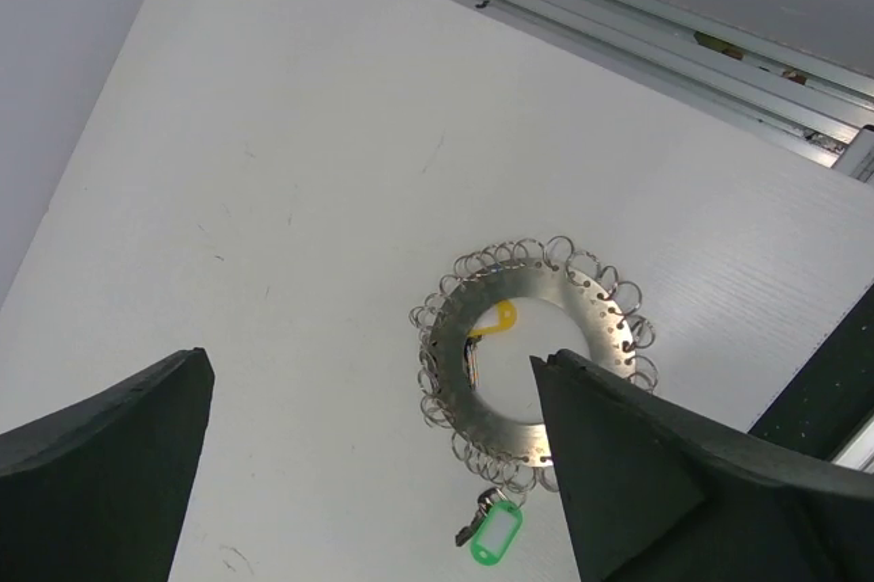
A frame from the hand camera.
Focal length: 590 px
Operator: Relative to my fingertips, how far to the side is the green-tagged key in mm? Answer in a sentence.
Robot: The side offset from the fingertips to the green-tagged key works out to 87 mm to the right.
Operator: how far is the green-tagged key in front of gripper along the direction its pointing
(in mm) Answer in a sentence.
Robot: Moving straight along its axis, the tool tip reaches the level of the green-tagged key after 49 mm.
